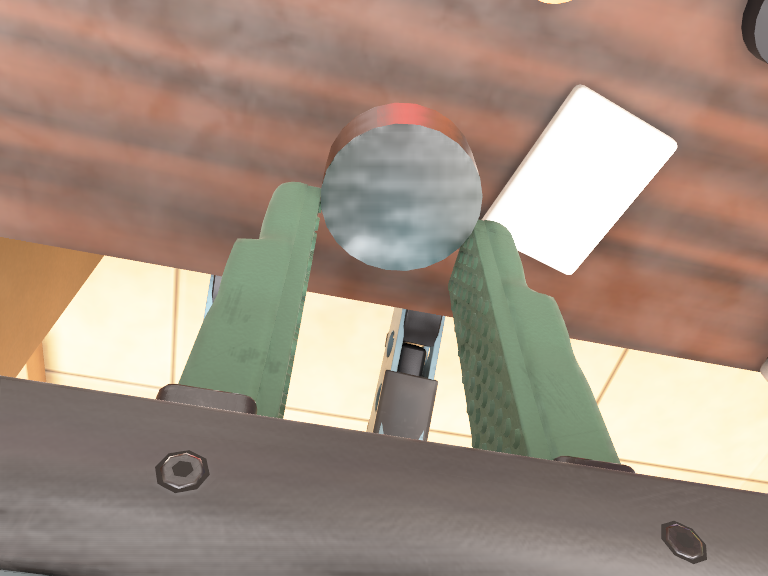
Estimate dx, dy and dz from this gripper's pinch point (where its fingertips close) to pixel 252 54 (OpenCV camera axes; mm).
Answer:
(-71, -112, 181)

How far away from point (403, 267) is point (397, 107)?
3.7cm

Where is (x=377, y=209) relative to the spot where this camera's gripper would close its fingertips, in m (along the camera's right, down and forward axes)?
(-0.002, -0.005, -0.011)

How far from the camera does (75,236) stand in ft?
1.293

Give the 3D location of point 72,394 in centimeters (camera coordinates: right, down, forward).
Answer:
(-3.1, 1.1, 6.3)

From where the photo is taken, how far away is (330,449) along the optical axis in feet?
0.210

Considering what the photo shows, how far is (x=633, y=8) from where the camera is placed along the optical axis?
0.320 m

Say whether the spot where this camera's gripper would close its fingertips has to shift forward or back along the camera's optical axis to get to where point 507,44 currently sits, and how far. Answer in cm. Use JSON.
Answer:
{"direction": "forward", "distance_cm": 17.8}

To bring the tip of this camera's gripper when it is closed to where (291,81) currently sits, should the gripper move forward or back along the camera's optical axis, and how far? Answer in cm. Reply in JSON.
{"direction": "forward", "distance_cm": 18.9}

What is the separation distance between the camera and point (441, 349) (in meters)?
1.422

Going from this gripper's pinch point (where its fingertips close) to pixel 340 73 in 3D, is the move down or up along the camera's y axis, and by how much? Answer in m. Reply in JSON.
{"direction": "up", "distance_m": 0.104}

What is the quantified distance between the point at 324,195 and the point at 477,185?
3.4cm

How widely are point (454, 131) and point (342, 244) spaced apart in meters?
0.036

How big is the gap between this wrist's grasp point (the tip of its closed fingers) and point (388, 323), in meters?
1.233

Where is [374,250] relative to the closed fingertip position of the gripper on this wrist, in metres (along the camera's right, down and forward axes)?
(-0.003, 0.003, -0.006)

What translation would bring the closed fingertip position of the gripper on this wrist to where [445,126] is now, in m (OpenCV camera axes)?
(0.012, -0.023, -0.015)

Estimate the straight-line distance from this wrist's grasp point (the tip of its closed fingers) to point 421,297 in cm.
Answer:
26.9

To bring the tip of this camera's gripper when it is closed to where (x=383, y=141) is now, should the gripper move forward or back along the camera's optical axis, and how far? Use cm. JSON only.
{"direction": "back", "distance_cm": 2.0}

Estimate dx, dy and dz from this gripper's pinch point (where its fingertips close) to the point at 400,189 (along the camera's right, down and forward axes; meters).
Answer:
(0.003, -0.010, -0.014)

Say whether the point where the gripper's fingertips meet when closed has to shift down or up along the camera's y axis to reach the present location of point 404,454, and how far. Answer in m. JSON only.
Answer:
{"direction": "down", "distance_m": 0.030}
